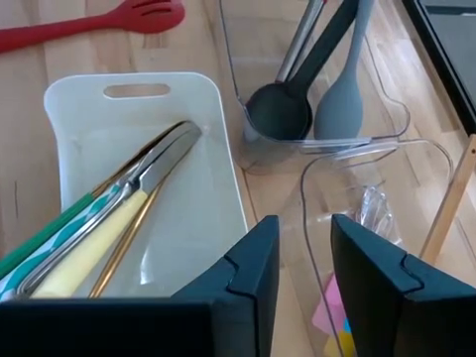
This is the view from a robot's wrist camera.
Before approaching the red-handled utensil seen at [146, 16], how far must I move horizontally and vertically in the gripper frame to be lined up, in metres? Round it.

0.17 m to the left and 0.10 m up

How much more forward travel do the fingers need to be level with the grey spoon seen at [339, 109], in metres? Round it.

approx. 0.28 m

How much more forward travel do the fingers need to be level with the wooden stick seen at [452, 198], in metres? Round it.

approx. 0.19 m

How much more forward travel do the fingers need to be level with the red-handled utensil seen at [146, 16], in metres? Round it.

approx. 0.33 m

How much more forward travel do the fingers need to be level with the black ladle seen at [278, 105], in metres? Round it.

approx. 0.27 m

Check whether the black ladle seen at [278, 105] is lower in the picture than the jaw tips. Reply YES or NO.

NO

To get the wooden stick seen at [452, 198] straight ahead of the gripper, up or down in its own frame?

down

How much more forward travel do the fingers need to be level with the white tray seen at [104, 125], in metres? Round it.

approx. 0.21 m

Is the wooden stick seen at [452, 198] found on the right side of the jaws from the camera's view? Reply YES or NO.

YES

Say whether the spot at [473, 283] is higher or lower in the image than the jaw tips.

lower

